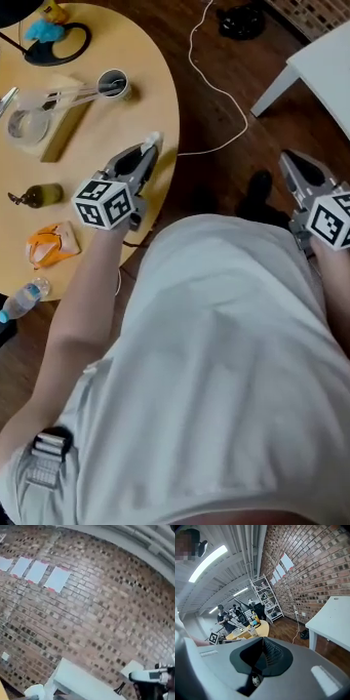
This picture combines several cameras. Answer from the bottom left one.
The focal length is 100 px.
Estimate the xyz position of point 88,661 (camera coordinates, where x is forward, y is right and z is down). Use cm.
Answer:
(107.1, 3.7, 51.4)

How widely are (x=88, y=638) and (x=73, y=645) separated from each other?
0.178 m

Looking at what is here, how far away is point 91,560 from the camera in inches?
55.03

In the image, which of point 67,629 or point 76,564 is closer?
point 67,629

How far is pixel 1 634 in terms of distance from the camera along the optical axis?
969 millimetres

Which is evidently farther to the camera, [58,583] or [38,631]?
[58,583]

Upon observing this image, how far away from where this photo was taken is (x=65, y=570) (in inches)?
51.34

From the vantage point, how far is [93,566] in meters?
1.376

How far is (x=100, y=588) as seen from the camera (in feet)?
4.286

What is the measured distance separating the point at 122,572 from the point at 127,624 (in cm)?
63.7

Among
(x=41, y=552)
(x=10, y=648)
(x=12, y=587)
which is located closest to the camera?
(x=10, y=648)

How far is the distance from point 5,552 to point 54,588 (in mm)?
1074

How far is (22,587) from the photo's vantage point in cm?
117.4

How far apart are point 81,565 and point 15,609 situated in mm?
977

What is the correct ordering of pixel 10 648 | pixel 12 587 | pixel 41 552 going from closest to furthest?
pixel 10 648
pixel 12 587
pixel 41 552

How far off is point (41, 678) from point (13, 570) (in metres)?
1.507

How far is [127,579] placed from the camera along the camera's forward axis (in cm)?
140.0

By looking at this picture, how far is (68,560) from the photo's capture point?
4.439 feet

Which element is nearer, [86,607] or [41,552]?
[86,607]

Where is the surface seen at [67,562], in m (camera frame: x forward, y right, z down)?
(1.344, -0.208, -0.640)

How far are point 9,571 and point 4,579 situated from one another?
0.131m

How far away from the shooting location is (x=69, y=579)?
128.1cm

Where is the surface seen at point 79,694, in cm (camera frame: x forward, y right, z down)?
(44.7, -0.8, 41.7)
